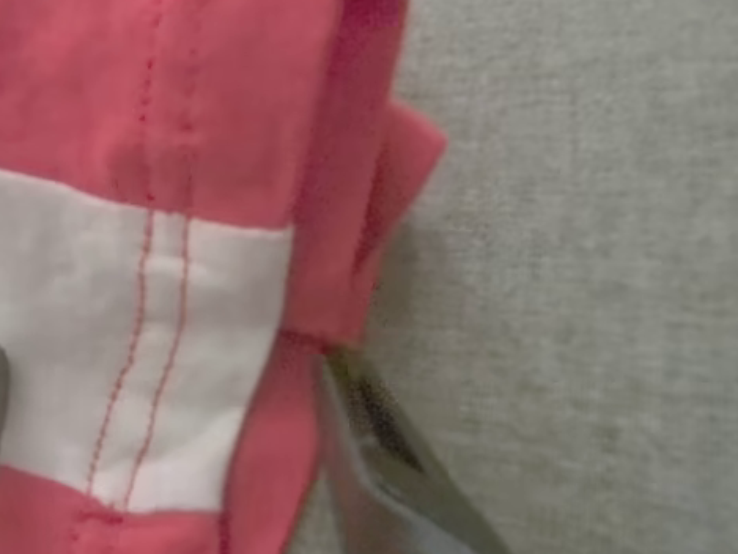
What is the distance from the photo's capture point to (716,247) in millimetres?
121

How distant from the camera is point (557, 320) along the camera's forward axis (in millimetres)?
117

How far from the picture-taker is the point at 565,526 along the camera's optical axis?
0.341ft

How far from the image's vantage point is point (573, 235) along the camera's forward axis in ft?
0.406

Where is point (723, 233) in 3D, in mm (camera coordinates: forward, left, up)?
(122, -46, 6)

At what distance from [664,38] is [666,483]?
0.073 meters

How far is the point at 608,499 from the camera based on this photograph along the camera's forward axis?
0.345 ft

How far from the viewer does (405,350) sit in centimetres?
11.7

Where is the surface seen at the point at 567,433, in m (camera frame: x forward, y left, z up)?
(0.109, -0.024, -0.020)

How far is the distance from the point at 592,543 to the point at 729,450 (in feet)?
0.066

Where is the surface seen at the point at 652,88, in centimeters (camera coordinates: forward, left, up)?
(13.6, -4.2, 2.9)

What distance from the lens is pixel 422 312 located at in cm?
11.9

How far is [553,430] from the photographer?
110 millimetres

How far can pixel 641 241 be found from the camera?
122 mm
